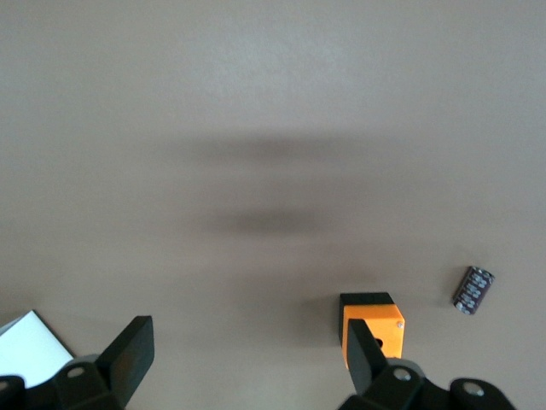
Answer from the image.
The estimated distance from point 183,297 to the small black cylinder at pixel 471,288 is 40 cm.
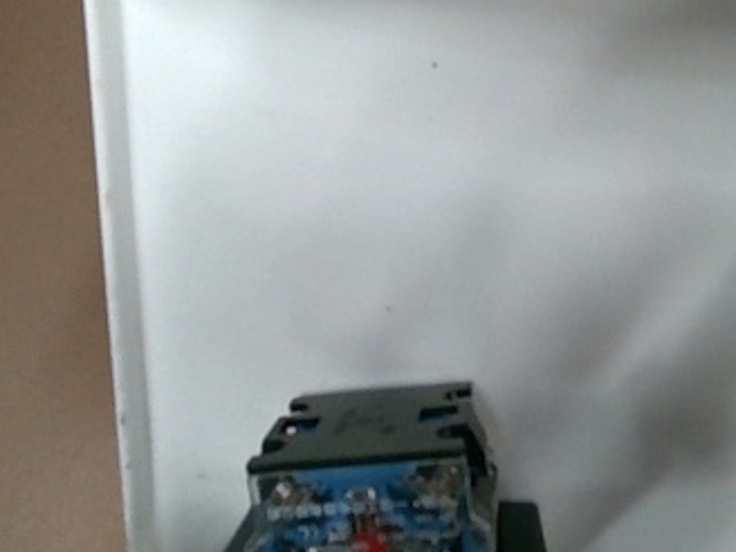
The estimated distance from the button at pixel 371,517 to point 90,1 is 9 cm.
